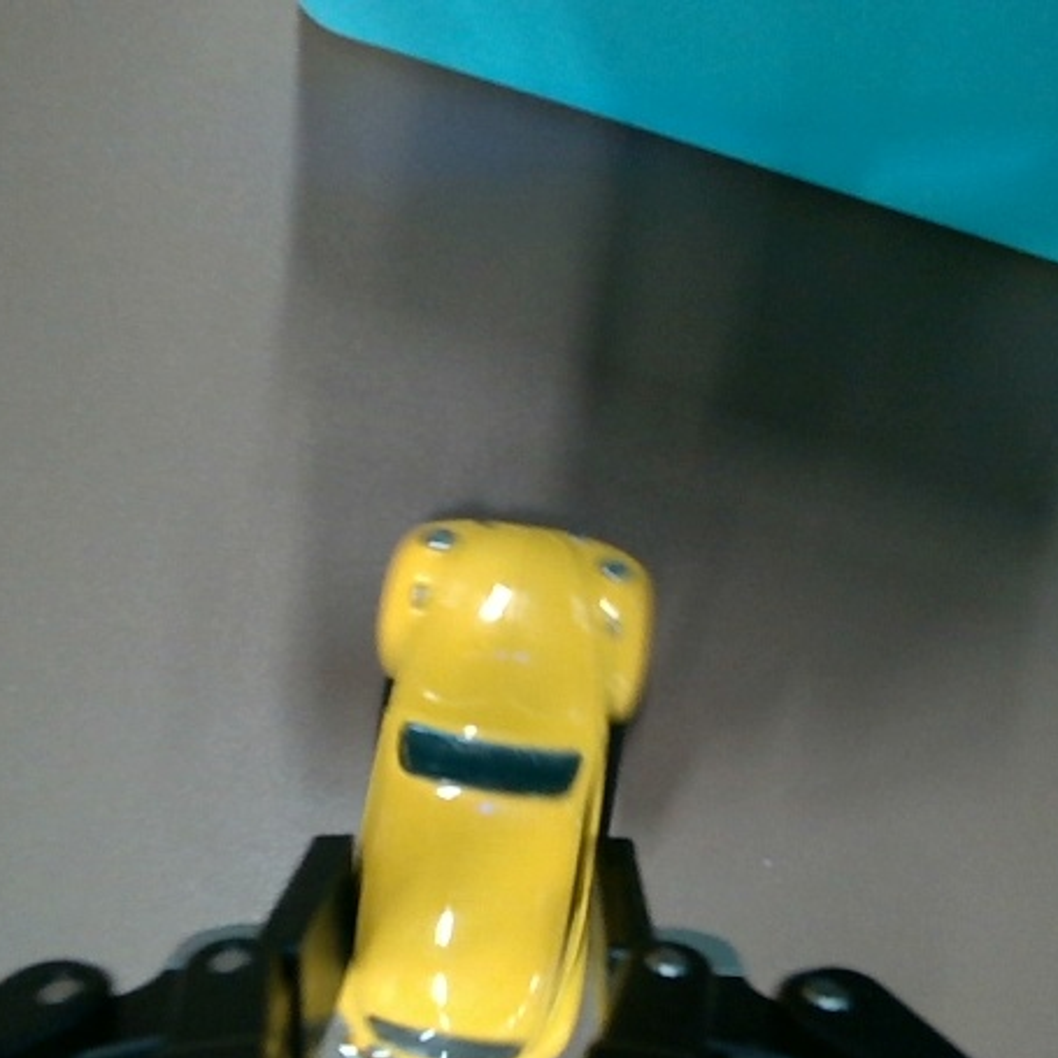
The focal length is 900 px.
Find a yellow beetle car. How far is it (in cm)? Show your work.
Location: (512, 638)
Edges: (368, 798), (598, 827)
Apparent span = √((598 - 368)² + (827 - 798)²) = 232 px
Actual span ≈ 3.8 cm
Distance = focal length × actual span / apparent span = 900 × 3.8 / 232 = 14.7 cm
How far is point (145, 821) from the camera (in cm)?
18.2
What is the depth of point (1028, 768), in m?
0.175
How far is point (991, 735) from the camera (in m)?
0.175
